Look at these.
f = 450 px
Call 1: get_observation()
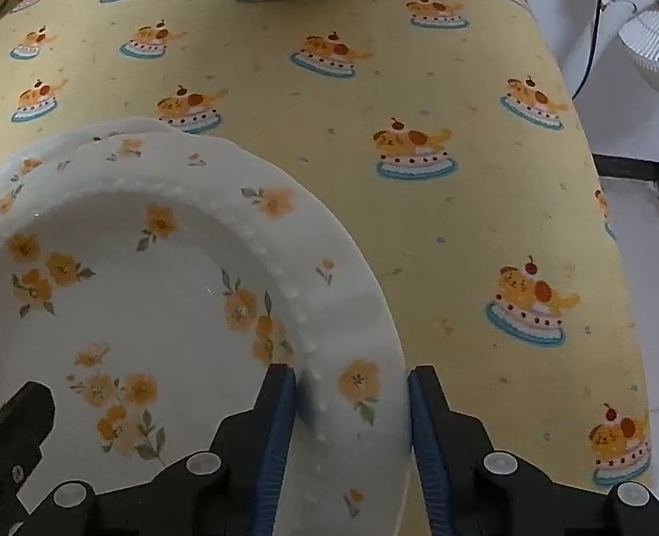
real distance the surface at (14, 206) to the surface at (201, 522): 145 mm
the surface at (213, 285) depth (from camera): 146 mm
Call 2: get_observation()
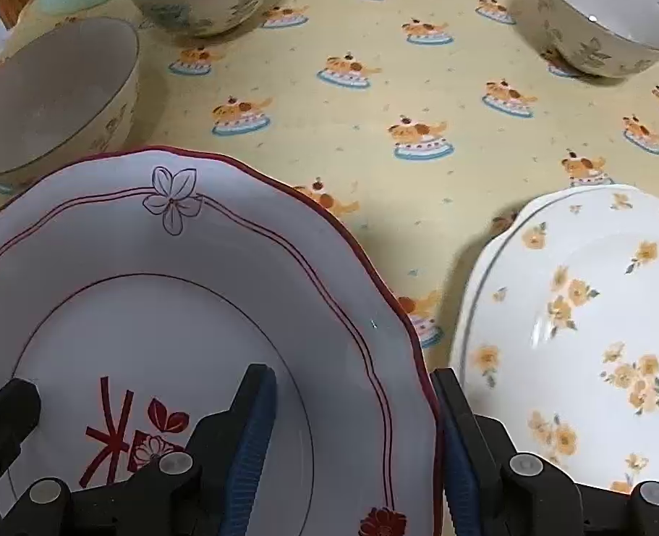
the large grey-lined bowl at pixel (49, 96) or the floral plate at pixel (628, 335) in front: the floral plate
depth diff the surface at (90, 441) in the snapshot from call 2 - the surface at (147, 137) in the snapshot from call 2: -148 mm
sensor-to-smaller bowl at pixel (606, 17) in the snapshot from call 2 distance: 283 mm
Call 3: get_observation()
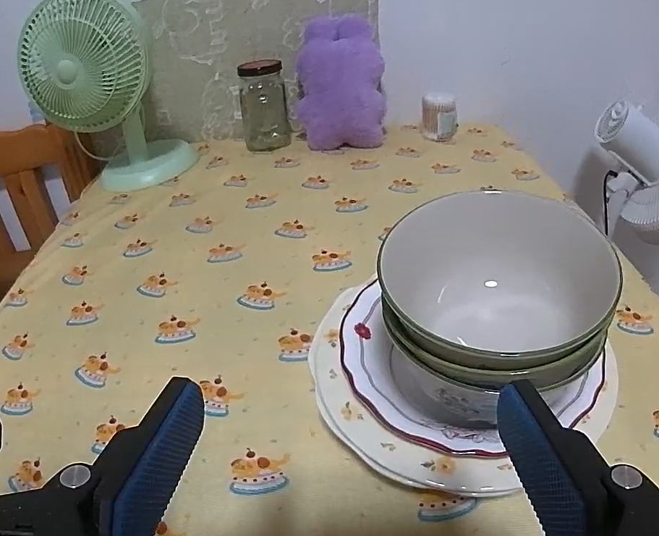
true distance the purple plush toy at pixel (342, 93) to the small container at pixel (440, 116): 164 mm
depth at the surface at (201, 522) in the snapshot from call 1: 67 mm
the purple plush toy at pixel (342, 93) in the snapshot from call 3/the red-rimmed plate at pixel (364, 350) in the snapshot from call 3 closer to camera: the red-rimmed plate
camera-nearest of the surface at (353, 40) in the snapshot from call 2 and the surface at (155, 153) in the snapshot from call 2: the surface at (155, 153) in the snapshot from call 2
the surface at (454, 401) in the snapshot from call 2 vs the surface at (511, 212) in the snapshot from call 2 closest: the surface at (454, 401) in the snapshot from call 2
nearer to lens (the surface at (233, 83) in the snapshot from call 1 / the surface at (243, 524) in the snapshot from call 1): the surface at (243, 524) in the snapshot from call 1
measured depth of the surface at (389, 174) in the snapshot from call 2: 255 mm
